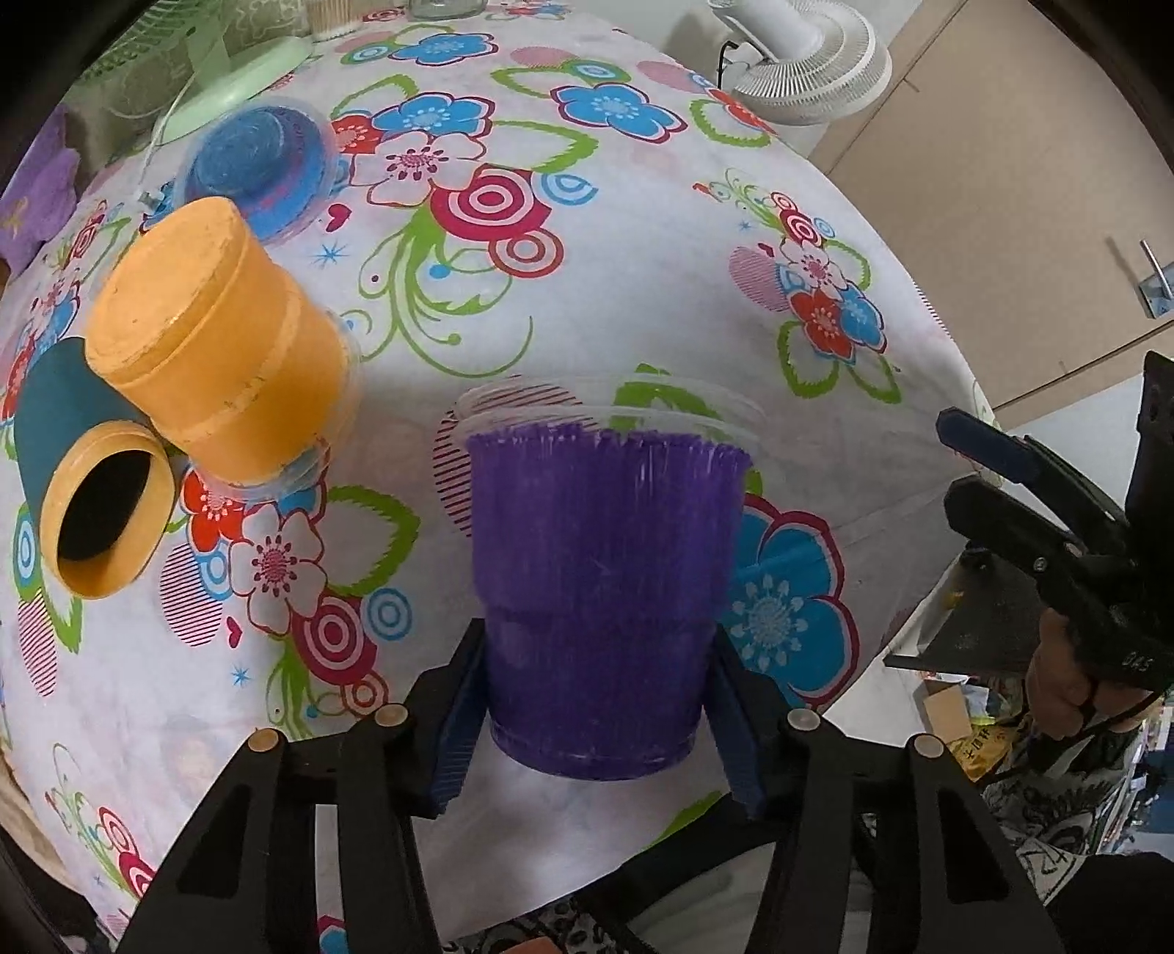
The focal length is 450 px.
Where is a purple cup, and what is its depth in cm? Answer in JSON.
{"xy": [605, 534], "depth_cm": 8.2}
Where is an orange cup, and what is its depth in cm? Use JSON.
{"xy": [221, 349], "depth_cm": 7.3}
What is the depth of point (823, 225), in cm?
20.3
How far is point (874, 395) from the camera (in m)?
0.18
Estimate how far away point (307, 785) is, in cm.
6.1
